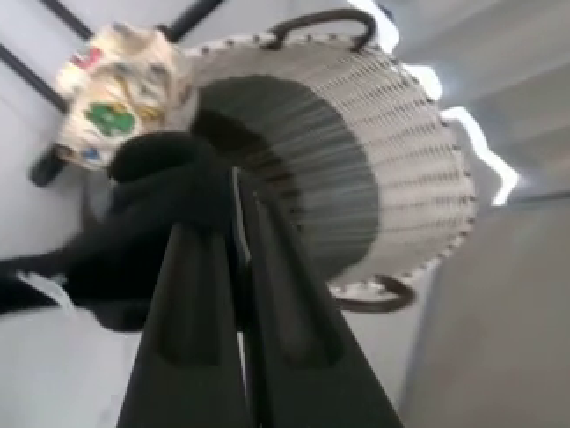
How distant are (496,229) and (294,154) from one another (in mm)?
744

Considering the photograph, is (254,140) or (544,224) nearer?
(254,140)

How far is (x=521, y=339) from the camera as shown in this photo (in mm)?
1296

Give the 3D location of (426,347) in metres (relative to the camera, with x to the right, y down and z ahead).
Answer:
(0.319, 0.310, 1.403)

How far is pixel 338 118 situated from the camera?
0.91 m

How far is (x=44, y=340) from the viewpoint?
856 mm

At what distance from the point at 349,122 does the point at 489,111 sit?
73.6cm

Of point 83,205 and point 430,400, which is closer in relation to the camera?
point 83,205

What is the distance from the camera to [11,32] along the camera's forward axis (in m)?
0.90

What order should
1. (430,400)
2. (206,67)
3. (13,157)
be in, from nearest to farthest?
(206,67) → (13,157) → (430,400)

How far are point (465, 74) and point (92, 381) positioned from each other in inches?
43.84

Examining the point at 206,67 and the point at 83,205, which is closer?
the point at 206,67

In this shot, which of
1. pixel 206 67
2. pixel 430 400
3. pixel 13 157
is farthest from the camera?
pixel 430 400

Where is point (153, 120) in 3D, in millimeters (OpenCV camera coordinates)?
(-125, -89, 530)

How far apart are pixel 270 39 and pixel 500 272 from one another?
1.01 meters

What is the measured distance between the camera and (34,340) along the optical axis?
846 mm

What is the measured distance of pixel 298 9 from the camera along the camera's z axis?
4.432ft

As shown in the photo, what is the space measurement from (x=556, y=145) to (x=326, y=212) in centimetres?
76.0

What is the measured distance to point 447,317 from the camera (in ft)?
4.70

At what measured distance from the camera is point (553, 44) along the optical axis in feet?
4.29

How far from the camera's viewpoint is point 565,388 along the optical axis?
1.17 metres

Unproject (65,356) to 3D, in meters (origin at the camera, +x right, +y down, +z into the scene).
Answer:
(-0.352, 0.232, 0.874)

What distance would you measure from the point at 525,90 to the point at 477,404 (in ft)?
2.33
